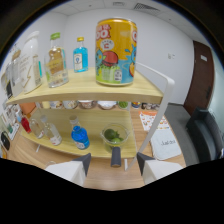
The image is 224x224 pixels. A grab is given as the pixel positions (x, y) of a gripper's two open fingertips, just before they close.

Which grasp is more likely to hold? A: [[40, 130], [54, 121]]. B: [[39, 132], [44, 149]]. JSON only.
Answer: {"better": "A", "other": "misses"}

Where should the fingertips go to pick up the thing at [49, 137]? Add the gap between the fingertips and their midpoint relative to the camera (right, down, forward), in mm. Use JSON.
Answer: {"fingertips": [[39, 131], [57, 122]], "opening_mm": 60, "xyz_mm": [-164, 36, 176]}

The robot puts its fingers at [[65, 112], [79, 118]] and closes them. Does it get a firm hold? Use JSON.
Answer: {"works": false, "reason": "misses"}

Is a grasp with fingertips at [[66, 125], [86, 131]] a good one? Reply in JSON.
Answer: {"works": true}

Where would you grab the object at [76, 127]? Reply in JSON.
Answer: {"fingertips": [[64, 127], [89, 127]]}

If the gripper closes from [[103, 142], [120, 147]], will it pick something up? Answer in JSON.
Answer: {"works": false, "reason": "too_narrow"}

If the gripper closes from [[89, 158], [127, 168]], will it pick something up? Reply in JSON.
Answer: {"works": false, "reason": "off_balance"}

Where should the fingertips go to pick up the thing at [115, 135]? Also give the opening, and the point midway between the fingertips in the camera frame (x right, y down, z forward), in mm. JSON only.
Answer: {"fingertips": [[97, 136], [130, 148]], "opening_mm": 88, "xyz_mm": [3, 74, 208]}

